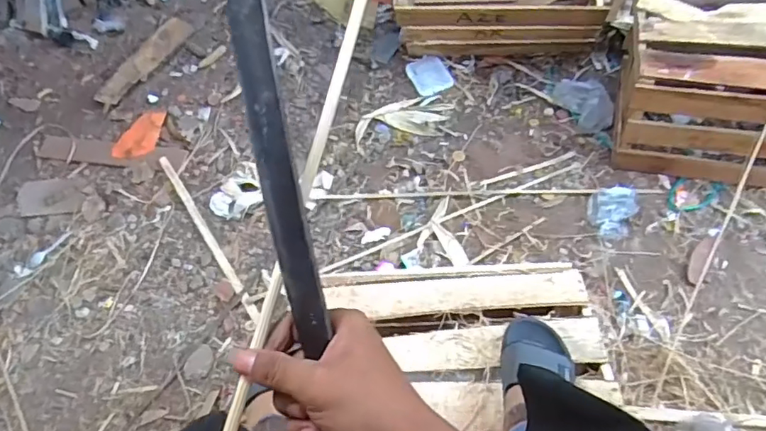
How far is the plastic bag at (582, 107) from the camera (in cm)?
165.3
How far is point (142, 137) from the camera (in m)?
1.77
